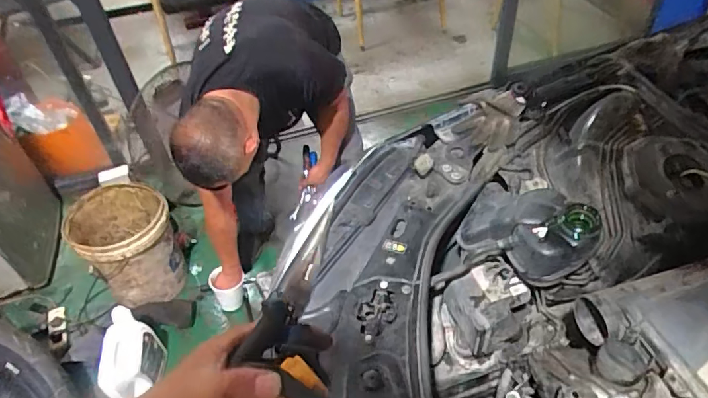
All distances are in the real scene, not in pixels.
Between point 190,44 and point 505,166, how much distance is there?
82.98 inches

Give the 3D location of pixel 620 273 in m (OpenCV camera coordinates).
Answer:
(0.481, 0.134, 0.906)

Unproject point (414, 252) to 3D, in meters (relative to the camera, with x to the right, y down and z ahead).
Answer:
(0.113, 0.101, 0.941)

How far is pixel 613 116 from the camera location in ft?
3.37

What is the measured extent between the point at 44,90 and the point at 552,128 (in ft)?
7.21

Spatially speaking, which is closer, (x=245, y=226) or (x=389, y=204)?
(x=389, y=204)

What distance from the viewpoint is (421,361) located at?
810mm

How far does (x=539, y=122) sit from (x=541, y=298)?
376mm

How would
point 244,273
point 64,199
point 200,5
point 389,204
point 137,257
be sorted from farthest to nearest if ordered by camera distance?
point 200,5 > point 64,199 > point 244,273 > point 137,257 > point 389,204

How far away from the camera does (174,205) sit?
1.97 meters

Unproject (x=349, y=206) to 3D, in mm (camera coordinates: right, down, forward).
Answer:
(-10, 15, 1016)

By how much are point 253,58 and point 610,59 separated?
0.82 meters

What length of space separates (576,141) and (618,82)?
0.18 m

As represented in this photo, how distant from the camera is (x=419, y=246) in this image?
947mm

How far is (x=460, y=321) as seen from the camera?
0.96 meters

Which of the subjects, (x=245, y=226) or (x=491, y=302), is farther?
(x=245, y=226)

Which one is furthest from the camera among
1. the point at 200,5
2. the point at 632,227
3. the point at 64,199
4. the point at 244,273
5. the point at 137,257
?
the point at 200,5

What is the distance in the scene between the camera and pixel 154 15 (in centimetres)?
242.2

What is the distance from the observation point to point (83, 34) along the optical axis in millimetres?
2165

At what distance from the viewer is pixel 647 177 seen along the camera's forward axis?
2.954ft

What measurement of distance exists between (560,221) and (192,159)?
761mm

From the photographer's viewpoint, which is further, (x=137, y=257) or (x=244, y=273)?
(x=244, y=273)

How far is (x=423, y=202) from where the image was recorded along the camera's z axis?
3.324ft
